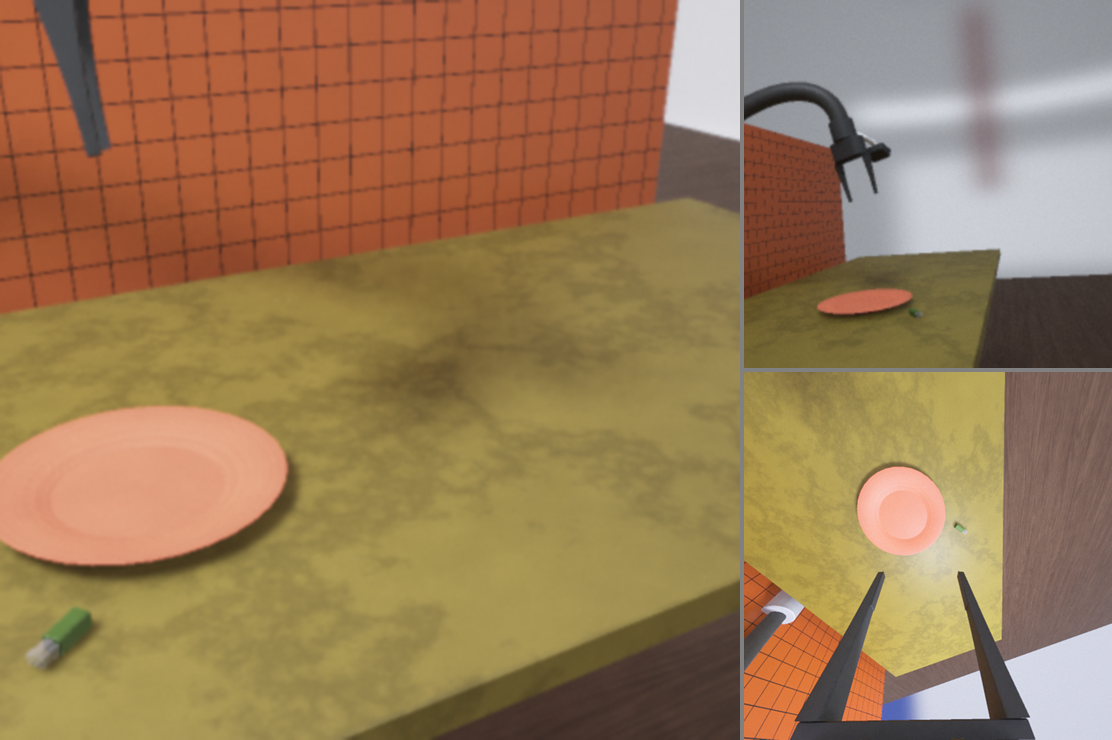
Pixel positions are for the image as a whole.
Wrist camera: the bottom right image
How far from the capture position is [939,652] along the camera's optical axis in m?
0.779

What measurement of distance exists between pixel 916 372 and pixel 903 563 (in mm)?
408

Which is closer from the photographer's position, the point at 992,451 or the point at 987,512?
the point at 992,451

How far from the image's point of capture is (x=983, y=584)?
54.8 cm

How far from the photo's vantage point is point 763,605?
410 mm

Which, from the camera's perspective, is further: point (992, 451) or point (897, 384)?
point (992, 451)

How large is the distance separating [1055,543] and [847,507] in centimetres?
224.6

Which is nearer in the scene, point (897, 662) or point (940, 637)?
point (940, 637)

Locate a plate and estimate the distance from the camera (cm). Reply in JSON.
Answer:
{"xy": [901, 510], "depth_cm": 34.4}

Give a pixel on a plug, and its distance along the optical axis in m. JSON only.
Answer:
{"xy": [960, 528], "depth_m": 0.389}

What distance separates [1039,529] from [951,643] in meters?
1.587

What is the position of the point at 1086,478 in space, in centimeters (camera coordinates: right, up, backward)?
(156.3, 76.7, -129.5)

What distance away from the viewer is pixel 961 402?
26.6 cm

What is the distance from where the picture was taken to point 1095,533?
1697 millimetres

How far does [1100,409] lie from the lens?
1.031 m

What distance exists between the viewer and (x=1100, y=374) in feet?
3.038

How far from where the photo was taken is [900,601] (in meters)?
0.513

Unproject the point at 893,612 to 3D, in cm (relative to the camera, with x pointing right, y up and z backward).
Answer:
(-14.3, -22.9, -53.5)

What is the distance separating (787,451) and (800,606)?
0.460 metres
